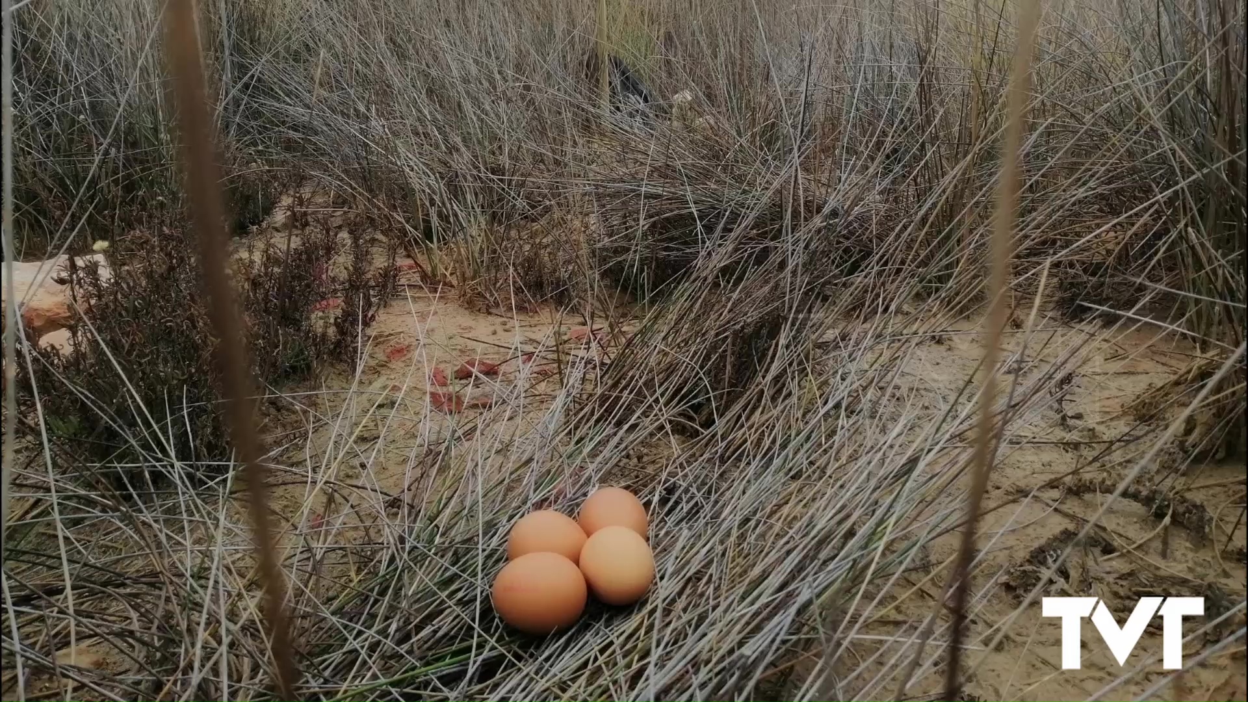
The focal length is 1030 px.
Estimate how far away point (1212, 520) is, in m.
0.66
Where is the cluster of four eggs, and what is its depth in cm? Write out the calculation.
Location: (574, 562)
Edge pixels: (494, 607), (647, 521)
Apparent span = sqrt((647 - 494)^2 + (607 - 521)^2) = 176 px
True span ≈ 10.3 cm
Depth = focal length * true span / apparent span = 1030 * 10.3 / 176 = 60.3 cm
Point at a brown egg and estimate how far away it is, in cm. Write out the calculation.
Location: (539, 592)
Edge pixels: (493, 595), (585, 591)
Apparent span = sqrt((585 - 493)^2 + (595 - 591)^2) = 92 px
True span ≈ 5.3 cm
Depth = focal length * true span / apparent span = 1030 * 5.3 / 92 = 59.3 cm
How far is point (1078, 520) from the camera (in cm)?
68.9
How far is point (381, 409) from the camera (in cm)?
90.3
